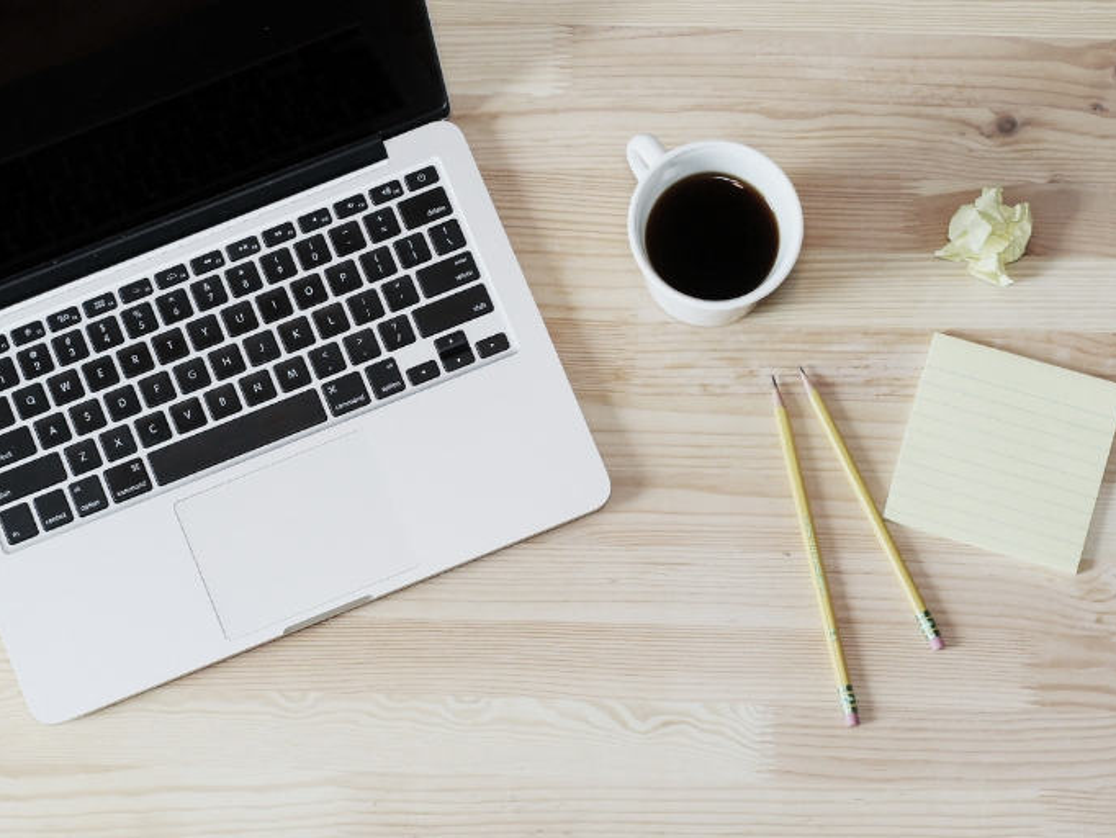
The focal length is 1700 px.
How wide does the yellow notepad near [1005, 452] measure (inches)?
Around 4.0 in across.
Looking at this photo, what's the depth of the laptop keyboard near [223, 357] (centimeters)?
That's 87.4 cm.
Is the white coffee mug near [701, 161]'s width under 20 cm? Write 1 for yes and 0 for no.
1
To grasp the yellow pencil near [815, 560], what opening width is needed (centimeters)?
The yellow pencil near [815, 560]: about 0.7 cm.
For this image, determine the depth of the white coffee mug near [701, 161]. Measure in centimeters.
The depth is 86.0 cm.
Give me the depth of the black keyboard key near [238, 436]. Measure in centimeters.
Roughly 86.9 cm.
